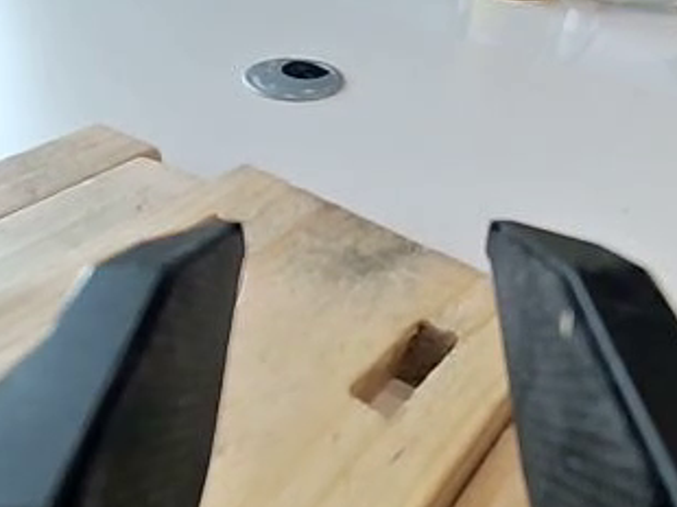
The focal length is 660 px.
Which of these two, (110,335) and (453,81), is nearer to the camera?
(110,335)

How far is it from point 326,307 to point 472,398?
0.164ft

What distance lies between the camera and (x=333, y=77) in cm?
38.3

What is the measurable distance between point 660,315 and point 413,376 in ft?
0.400

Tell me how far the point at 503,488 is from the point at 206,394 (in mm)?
94

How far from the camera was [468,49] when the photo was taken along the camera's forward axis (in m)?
0.439

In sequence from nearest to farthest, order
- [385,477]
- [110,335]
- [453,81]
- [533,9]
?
[110,335] < [385,477] < [453,81] < [533,9]

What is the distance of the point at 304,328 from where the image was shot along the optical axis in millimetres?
188

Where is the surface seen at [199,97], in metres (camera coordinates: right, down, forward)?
(-0.075, -0.085, 0.357)

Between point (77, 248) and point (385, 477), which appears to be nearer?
point (385, 477)

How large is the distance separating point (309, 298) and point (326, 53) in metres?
0.265

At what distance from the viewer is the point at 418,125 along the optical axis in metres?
0.343

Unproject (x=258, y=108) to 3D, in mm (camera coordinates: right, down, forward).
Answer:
(-42, -78, 350)

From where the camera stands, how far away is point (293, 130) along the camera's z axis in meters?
0.333

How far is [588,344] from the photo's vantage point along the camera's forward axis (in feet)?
0.221

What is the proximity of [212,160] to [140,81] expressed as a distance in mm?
100

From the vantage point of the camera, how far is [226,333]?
97 millimetres

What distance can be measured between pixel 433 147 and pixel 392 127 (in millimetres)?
27

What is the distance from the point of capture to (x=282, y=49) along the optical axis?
1.382 ft

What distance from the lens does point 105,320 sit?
0.069m

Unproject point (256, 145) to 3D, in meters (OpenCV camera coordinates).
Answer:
(-0.039, -0.052, 0.317)

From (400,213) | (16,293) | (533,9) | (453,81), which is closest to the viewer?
(16,293)

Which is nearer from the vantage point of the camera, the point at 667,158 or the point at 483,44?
the point at 667,158
